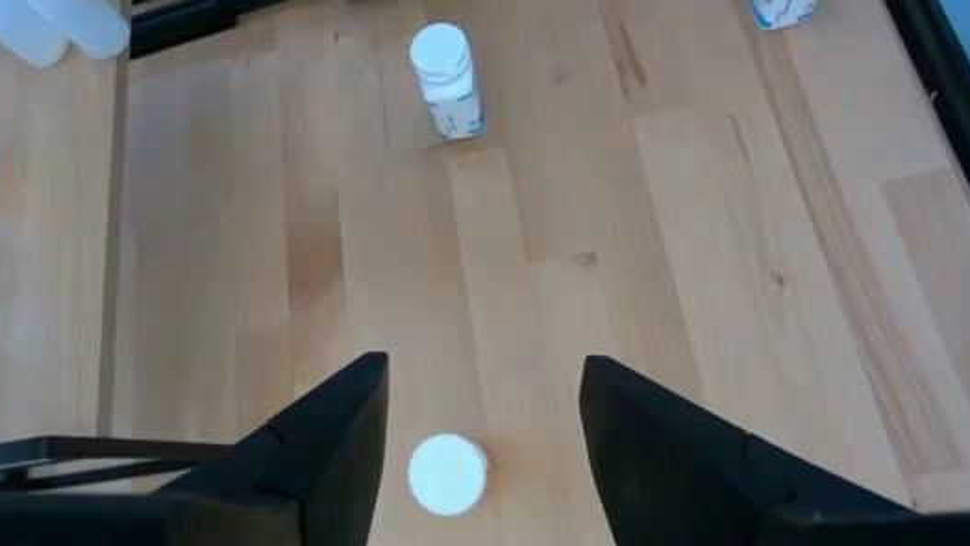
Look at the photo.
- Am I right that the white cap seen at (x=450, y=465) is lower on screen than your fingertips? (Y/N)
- Y.
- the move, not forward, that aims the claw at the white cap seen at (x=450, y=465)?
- Relative to where the gripper currently aims, the white cap seen at (x=450, y=465) lies 0 centimeters left and 16 centimeters down.
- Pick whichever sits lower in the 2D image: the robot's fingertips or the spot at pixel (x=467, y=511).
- The spot at pixel (x=467, y=511) is lower in the 2D image.
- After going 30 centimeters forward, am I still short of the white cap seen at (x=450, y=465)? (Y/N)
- N.
